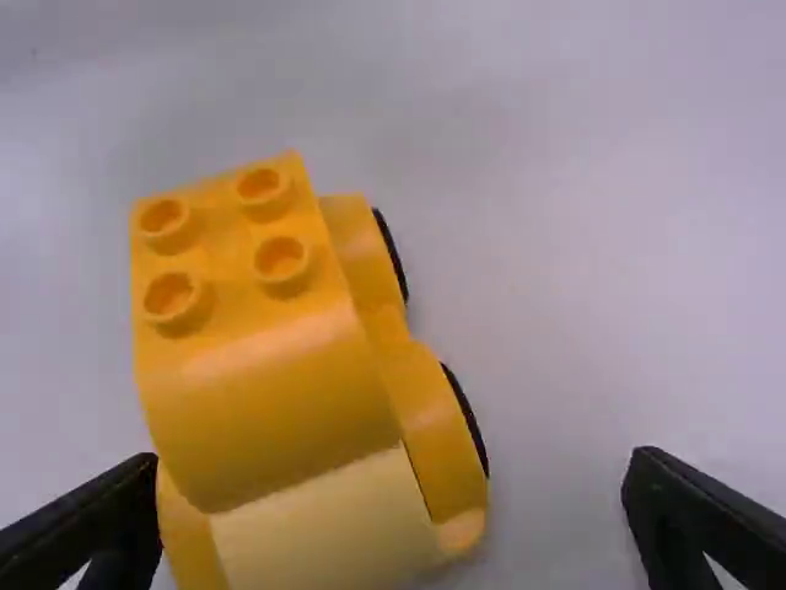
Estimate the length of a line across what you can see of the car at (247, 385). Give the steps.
Actual size ≈ 5.2 cm
Endpoints: (142, 403), (434, 355)
Apparent size = √((434 - 142)² + (403 - 355)²) = 296 px
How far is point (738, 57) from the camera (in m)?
0.181
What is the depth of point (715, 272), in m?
0.132
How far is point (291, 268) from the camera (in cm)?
7.8
